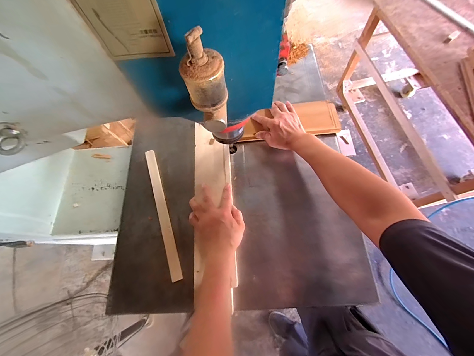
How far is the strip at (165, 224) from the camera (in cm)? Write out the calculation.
Endpoints: (150, 150), (177, 281)
Actual size: about 34.2 cm
Size in pixels = sqrt((177 - 150)^2 + (281 - 150)^2) = 134 px
Focal length: about 200 px
Distance from the camera = focal length * actual size / size in pixels = 200 * 34.2 / 134 = 51.0 cm
